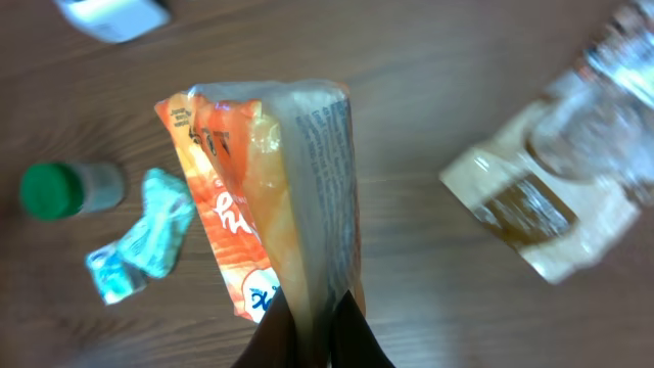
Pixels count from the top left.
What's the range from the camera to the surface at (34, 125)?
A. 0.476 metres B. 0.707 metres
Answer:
A
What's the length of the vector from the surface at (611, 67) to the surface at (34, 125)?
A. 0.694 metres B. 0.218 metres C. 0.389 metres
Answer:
A
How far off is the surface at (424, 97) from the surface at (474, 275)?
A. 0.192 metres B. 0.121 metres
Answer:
A
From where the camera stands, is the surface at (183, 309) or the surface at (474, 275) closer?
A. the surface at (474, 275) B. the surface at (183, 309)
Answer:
A
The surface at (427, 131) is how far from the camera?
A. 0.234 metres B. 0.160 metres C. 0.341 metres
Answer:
C
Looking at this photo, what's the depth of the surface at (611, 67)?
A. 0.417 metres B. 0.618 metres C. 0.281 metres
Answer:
C
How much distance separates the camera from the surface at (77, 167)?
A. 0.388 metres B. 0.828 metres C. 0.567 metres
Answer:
A
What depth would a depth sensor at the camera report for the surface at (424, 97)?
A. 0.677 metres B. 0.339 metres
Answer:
B
